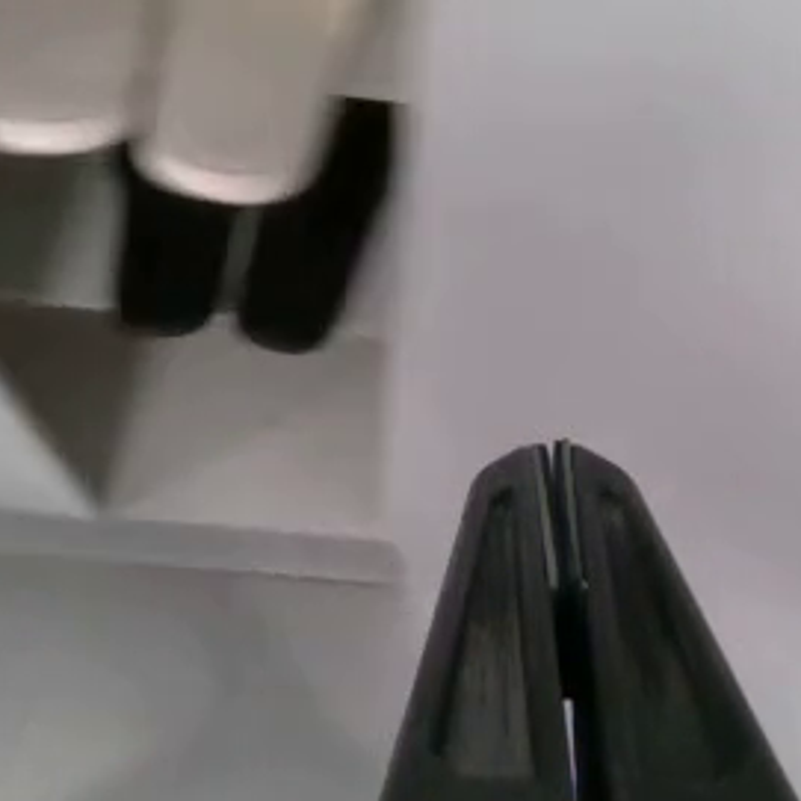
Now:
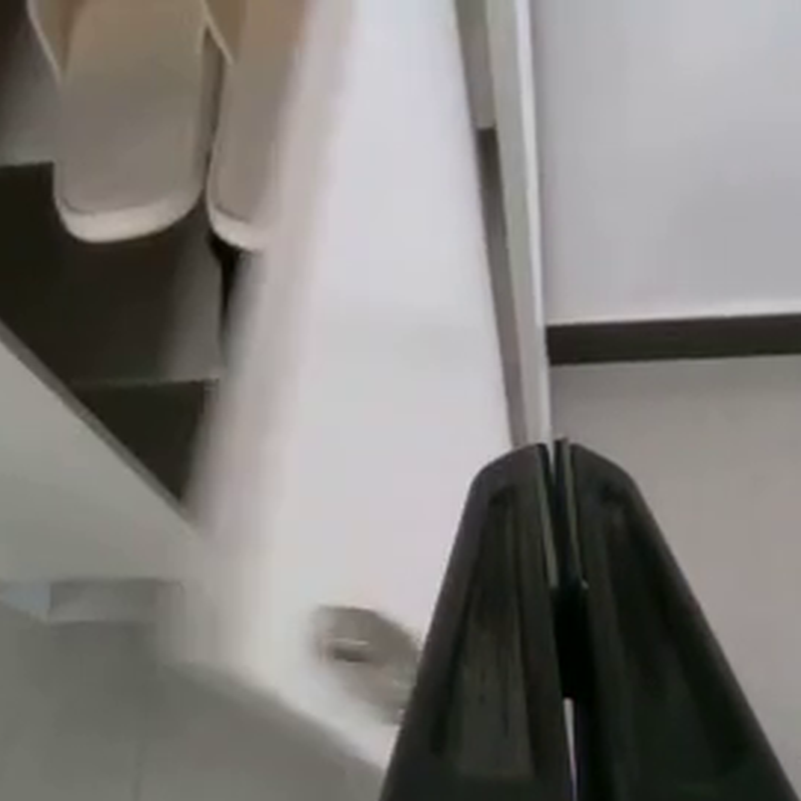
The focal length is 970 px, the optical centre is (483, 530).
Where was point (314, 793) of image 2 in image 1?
[139, 740]
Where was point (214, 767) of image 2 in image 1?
[32, 703]
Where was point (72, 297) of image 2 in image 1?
out of view
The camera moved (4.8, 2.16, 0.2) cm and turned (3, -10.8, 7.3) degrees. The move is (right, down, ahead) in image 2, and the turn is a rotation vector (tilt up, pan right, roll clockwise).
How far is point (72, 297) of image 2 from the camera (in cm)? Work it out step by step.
In image 1: out of view, so can't triangulate
Estimated depth ≈ 81.3 cm
